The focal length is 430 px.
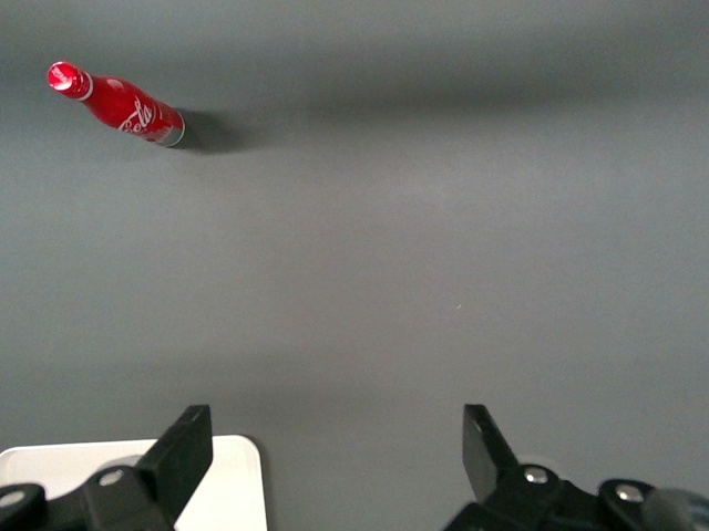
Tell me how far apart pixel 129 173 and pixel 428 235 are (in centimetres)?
40.8

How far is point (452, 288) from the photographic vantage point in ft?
1.877

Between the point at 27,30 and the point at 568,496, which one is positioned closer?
the point at 568,496

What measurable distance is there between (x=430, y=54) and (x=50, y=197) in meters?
0.541

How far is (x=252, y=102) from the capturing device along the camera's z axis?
55.7 cm

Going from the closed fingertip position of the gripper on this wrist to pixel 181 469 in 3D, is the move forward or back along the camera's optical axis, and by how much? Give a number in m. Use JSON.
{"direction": "back", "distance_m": 0.036}

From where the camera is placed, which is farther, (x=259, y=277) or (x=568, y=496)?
(x=259, y=277)

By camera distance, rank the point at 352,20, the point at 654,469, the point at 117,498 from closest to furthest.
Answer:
the point at 117,498 < the point at 352,20 < the point at 654,469

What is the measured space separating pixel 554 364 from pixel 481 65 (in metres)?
0.410

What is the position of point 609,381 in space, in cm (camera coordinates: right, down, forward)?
(34.2, 15.8, 57.9)

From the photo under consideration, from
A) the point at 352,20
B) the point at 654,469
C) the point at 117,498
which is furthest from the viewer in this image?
the point at 654,469

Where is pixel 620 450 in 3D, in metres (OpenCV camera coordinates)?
(0.363, 0.257, 0.586)

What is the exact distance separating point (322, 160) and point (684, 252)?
1.628 ft

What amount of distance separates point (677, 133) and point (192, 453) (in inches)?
26.45

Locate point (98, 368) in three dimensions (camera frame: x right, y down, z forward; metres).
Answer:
(-0.363, 0.143, 0.588)

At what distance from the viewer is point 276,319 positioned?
579 millimetres

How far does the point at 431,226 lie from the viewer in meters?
0.566

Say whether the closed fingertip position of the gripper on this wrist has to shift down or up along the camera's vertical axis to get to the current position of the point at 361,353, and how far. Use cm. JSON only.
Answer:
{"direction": "down", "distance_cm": 6.5}

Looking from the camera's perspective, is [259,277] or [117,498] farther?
[259,277]

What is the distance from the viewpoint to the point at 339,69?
1.811ft

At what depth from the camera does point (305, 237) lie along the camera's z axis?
0.570 metres

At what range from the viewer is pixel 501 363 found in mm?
579

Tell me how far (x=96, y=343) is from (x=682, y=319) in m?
0.801

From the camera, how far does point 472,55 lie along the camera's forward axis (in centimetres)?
54.8

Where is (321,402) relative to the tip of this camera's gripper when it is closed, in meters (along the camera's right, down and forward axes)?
(-0.042, 0.134, 0.432)

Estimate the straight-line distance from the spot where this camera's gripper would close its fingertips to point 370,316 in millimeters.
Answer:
423

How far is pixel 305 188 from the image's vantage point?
1.854ft
